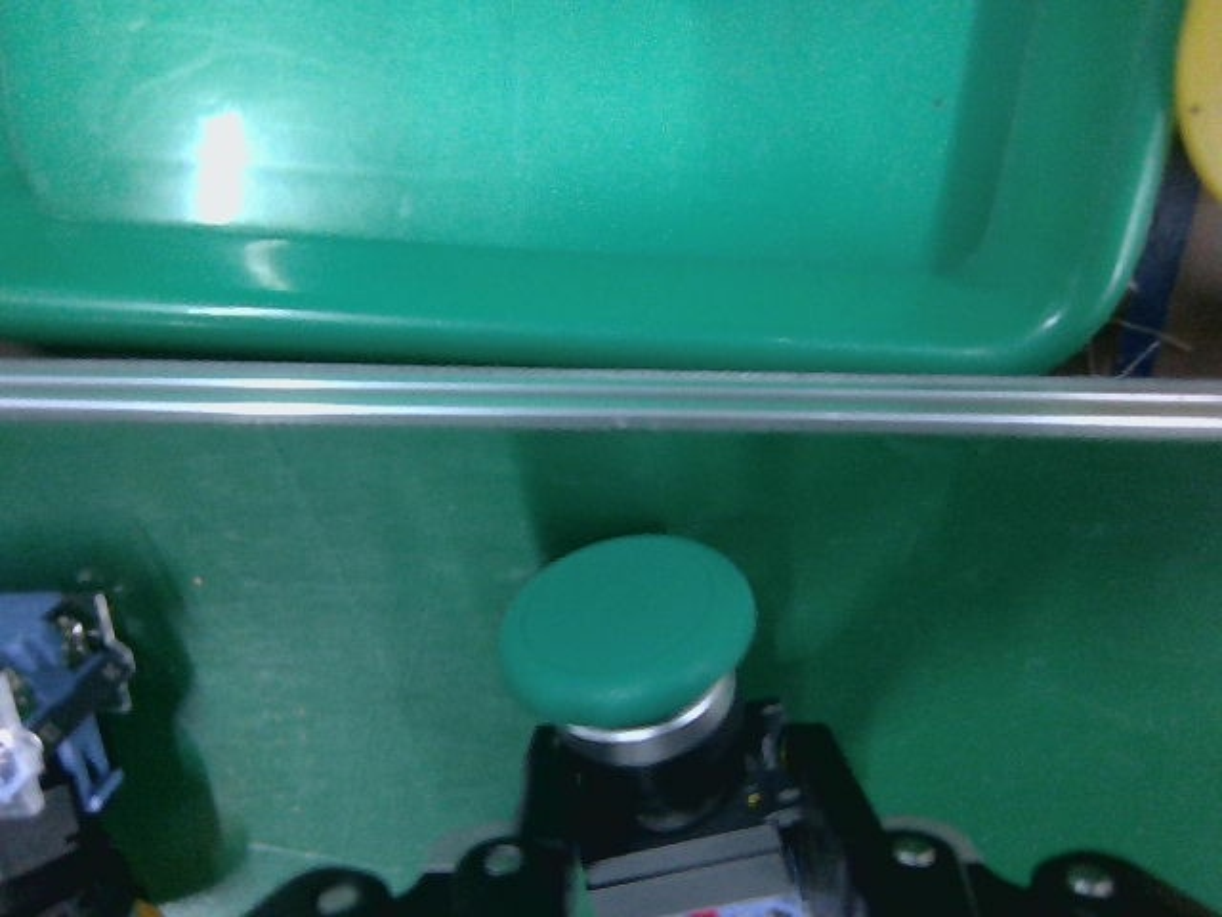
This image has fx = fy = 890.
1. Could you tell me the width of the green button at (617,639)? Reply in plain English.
From the image, the width of the green button at (617,639) is estimated at 3.9 centimeters.
